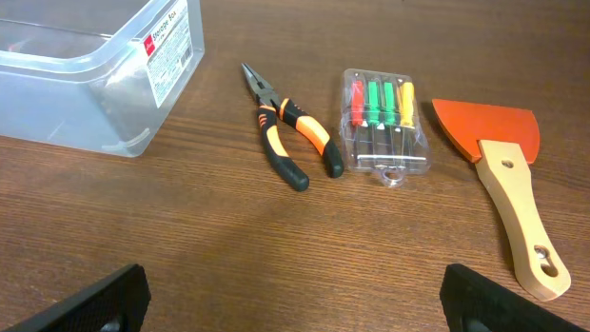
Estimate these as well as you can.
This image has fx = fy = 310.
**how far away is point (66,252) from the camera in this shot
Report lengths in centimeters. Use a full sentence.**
Point (66,252) appears at a camera distance of 20.6 cm.

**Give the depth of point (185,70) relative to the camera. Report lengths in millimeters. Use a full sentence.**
From where the picture was taken, point (185,70) is about 298 mm away.

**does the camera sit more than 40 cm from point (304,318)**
No

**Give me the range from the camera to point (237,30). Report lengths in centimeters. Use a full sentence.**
Point (237,30) has a depth from the camera of 38.5 cm.

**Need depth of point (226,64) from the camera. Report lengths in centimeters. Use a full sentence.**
Looking through the camera, point (226,64) is about 34.2 cm away.

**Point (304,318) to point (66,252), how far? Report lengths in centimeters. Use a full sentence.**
A straight line from point (304,318) to point (66,252) would be 16.6 cm long.

